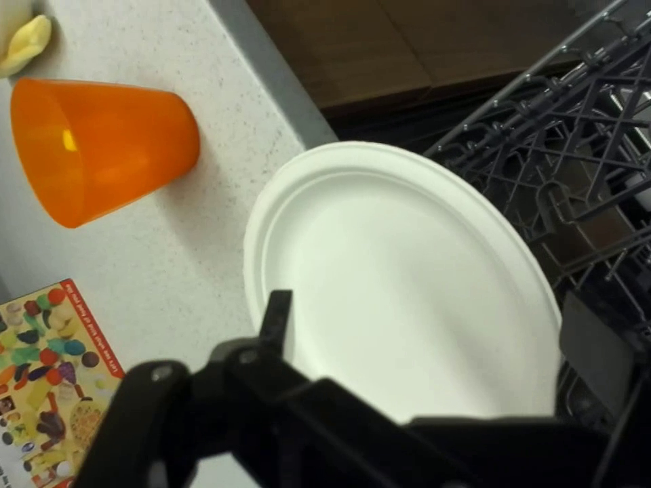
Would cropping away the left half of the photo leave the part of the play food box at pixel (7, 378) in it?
no
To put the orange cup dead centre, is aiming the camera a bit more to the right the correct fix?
no
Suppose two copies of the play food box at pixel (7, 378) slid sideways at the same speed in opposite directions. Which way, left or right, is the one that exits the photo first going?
left
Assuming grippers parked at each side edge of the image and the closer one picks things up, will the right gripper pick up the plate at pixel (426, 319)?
yes
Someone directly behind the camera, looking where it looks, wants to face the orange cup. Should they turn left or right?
left
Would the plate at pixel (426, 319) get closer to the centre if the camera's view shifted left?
no
